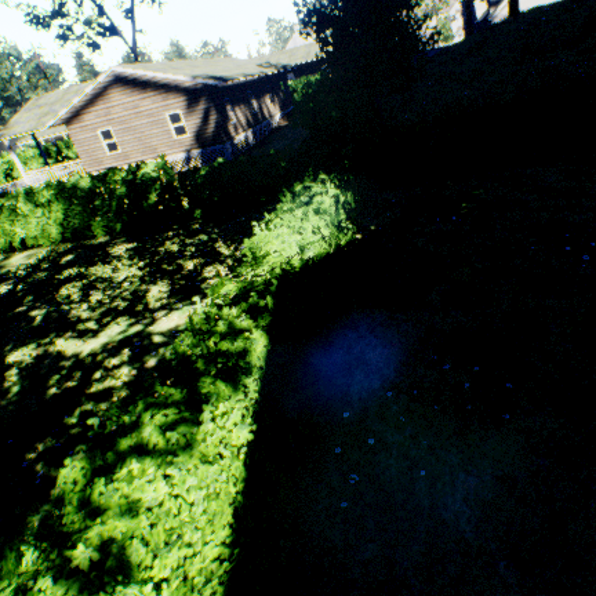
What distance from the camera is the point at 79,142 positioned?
29.8m

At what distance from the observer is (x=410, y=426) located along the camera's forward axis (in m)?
5.22

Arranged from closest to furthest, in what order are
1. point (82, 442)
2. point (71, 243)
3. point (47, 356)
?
point (82, 442) → point (47, 356) → point (71, 243)

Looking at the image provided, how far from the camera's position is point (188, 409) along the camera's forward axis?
3.90 m

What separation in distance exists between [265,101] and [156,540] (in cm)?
3807

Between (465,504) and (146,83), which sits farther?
(146,83)

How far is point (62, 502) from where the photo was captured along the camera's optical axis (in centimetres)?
315

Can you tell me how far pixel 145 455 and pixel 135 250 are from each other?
489 inches

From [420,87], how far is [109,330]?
23.4 metres

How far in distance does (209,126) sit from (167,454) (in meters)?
27.1

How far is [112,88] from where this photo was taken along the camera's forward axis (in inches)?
1083

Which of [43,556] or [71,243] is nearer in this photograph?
[43,556]

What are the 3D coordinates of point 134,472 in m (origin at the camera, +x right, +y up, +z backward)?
(-1.14, -1.22, -3.25)

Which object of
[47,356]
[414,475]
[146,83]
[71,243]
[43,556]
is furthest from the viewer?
[146,83]

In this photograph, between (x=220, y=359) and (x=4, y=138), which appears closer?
(x=220, y=359)

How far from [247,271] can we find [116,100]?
87.8 feet

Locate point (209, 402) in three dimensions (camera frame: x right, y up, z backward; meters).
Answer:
(-0.77, -0.91, -3.97)

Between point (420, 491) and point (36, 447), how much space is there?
5532 mm

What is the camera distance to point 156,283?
38.3 feet

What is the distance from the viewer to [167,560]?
2.71 m

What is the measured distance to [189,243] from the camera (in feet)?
46.5

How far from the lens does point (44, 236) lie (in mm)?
17881

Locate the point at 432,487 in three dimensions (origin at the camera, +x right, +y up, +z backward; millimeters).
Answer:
(1364, -1910, -4454)
